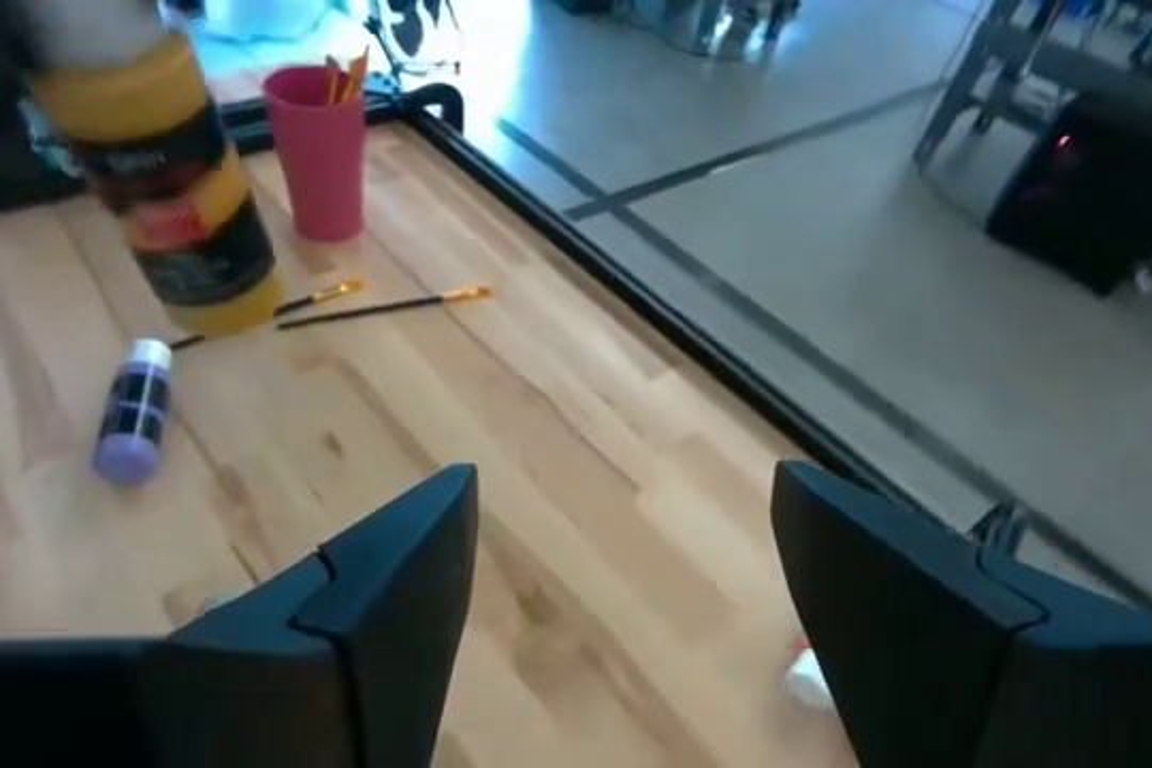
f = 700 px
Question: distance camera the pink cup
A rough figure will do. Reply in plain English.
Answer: That's 54 centimeters.

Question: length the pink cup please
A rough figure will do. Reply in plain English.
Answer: It's 14 centimeters long.

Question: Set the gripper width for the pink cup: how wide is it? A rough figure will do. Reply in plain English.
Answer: Around 7 centimeters across.

